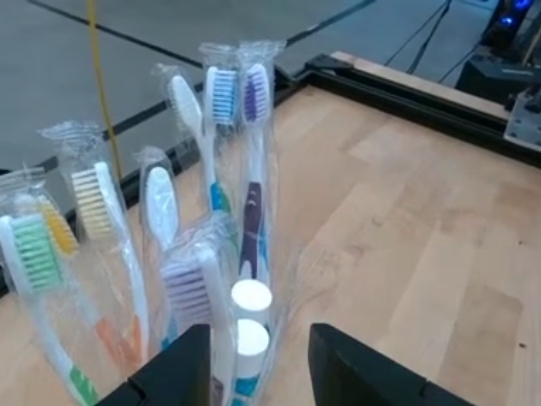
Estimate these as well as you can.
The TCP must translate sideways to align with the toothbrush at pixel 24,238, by 0.07 metres left.
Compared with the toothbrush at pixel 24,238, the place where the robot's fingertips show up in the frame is lower.
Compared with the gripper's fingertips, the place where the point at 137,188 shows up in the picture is higher.
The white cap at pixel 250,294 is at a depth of 0.24 metres.
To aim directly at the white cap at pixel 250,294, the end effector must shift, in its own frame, down.
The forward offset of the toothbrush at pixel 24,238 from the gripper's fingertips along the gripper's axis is 0.04 metres.
